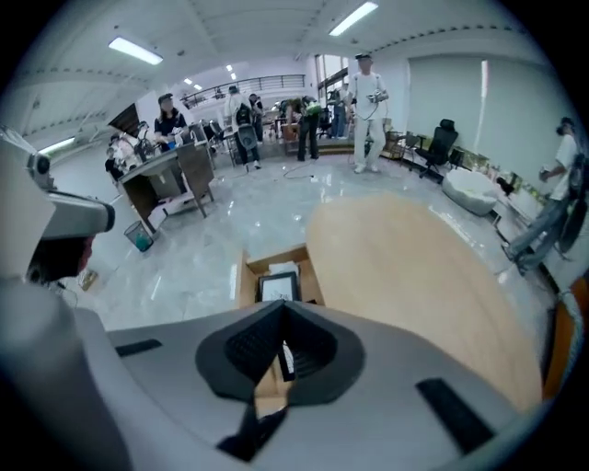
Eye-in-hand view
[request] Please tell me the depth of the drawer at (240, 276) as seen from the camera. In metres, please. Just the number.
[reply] 0.343
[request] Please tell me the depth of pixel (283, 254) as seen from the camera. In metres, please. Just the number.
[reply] 0.380
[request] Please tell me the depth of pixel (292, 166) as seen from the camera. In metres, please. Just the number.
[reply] 2.393
